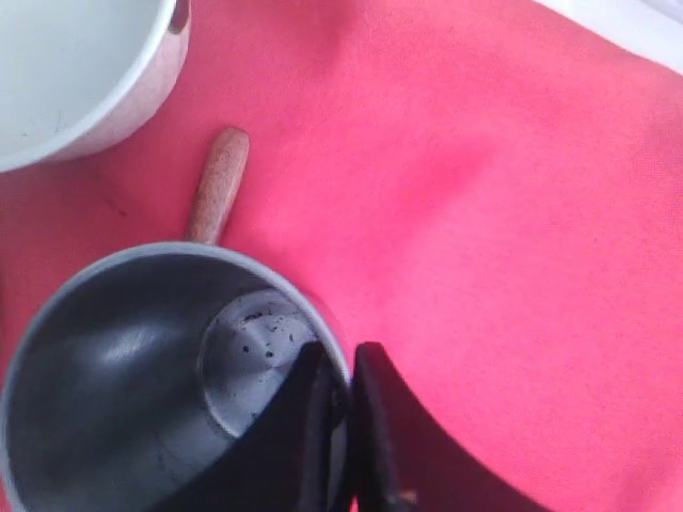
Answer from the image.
Input: Pixel (558, 385) — depth? (in inches) Digits only.
Output: 6.6
Input: Where along the depth axis is pixel (315, 384), counting from the camera? (in inches) Digits only.
Output: 3.7
Input: Where along the depth axis is pixel (41, 333), counting from the camera? (in inches) Digits only.
Output: 4.6
Input: depth of pixel (582, 415)
(in inches) Digits only.
Output: 6.5
Input: Pick the nearer of pixel (410, 462) and pixel (637, 310).
Output: pixel (410, 462)
